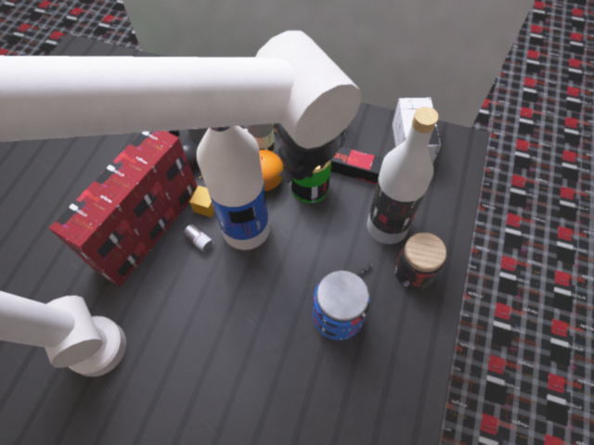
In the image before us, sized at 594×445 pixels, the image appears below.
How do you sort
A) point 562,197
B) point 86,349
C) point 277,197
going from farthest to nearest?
point 562,197
point 277,197
point 86,349

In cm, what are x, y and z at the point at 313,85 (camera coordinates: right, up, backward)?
(1.3, 10.7, -35.3)

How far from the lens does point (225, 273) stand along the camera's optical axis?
0.80 meters

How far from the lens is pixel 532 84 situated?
206.1 cm

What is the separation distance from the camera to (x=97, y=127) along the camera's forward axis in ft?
1.01

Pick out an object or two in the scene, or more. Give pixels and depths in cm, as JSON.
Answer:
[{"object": "box", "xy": [129, 206], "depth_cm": 70.6}, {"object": "bottle", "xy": [403, 181], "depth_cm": 65.3}, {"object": "jar", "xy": [419, 260], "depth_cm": 70.5}, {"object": "block", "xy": [202, 202], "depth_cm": 82.6}]

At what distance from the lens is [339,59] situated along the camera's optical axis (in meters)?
1.22

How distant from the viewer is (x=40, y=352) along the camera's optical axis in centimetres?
73.9

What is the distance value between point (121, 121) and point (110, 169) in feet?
1.43

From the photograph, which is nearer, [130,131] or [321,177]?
[130,131]

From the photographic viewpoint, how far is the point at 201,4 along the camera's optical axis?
1.20m

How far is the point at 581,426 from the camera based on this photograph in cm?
139.0

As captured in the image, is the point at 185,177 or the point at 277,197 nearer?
the point at 185,177

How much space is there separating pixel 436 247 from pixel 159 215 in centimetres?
47.2

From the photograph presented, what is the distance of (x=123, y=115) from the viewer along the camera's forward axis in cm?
30.7

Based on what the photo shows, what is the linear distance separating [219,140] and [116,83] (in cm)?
28.8

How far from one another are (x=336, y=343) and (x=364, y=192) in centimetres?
29.8

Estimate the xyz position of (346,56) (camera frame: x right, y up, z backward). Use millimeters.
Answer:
(131, 440, -1196)
